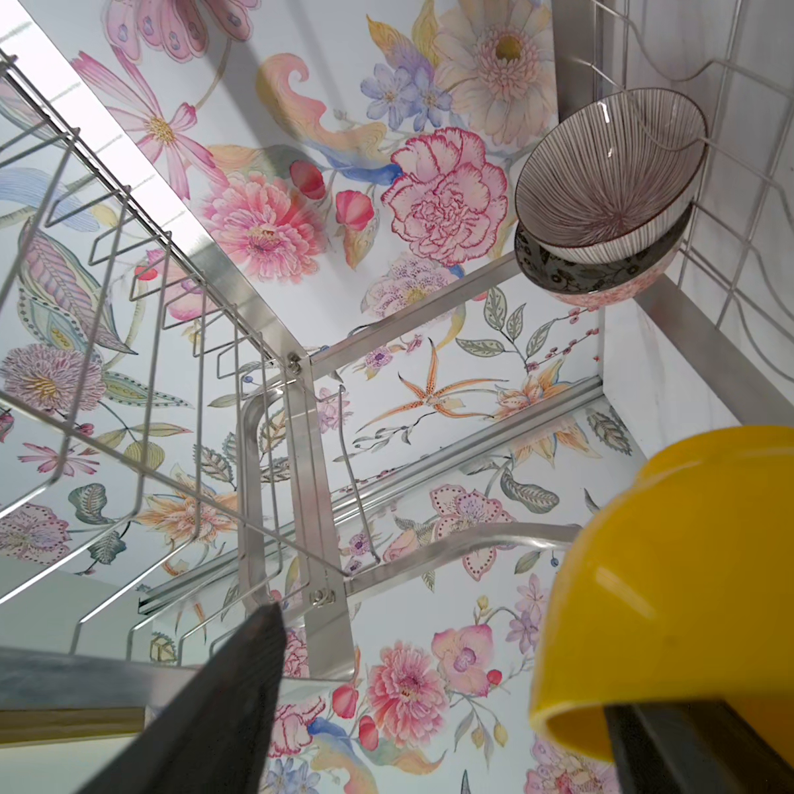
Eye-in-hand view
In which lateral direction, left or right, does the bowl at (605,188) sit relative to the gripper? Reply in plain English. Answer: Right.
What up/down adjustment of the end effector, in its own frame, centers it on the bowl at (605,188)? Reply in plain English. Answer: You need 62 mm up.
